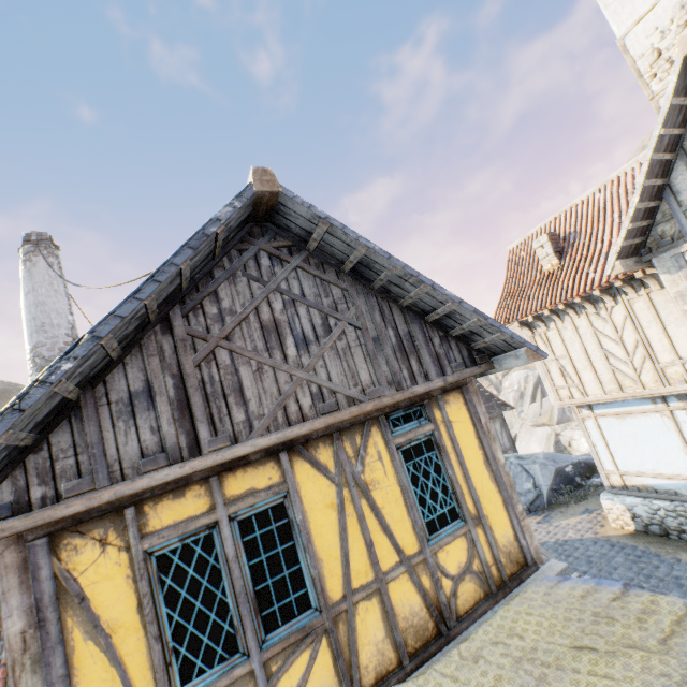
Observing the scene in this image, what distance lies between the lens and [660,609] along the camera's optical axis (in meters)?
3.56

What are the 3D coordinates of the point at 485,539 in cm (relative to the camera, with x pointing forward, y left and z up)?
(485, -201, -276)

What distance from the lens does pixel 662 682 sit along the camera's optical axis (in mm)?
2844

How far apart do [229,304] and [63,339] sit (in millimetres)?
6063

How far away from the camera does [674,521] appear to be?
30.1ft

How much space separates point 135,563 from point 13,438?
1574 mm

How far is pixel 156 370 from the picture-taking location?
139 inches

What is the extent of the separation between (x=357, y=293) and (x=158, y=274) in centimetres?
256

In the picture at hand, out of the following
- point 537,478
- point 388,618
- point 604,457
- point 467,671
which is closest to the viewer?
point 467,671

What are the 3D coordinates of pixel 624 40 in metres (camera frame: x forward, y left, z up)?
(8.38, -6.84, 7.39)

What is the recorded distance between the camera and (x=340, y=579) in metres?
3.93

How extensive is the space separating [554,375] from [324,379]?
9.67 metres

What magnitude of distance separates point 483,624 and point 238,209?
221 inches

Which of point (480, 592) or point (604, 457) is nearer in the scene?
point (480, 592)

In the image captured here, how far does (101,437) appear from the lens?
3.19m

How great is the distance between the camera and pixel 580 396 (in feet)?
34.0

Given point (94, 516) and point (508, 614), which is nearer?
point (94, 516)

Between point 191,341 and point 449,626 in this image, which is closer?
point 191,341

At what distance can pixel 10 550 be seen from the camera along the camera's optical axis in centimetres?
296

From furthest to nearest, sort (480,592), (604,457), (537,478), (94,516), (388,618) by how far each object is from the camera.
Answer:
(537,478) → (604,457) → (480,592) → (388,618) → (94,516)

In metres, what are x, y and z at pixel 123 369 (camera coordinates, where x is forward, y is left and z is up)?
(3.45, 2.21, -0.26)

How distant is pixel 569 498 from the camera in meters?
13.0

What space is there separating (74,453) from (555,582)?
5.73 meters
